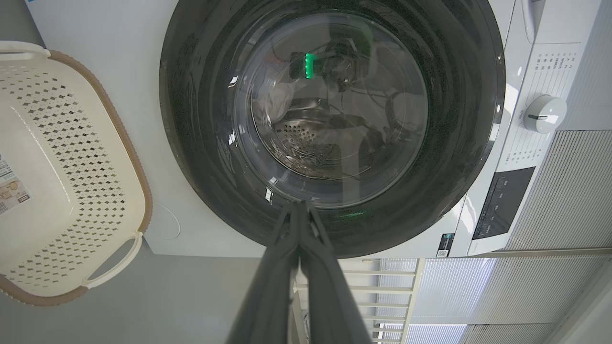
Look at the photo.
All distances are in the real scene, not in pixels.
the point at (169, 289)–the point at (309, 53) distance: 64 centimetres
the point at (72, 258)–the point at (83, 115) distance: 21 centimetres
the point at (368, 170)–the point at (122, 318) distance: 56 centimetres
camera-to-point at (309, 53) distance: 31 centimetres
depth of the point at (122, 318): 44 centimetres
the point at (83, 115) depth estimate: 33 centimetres
the point at (169, 289) distance from lens: 58 centimetres
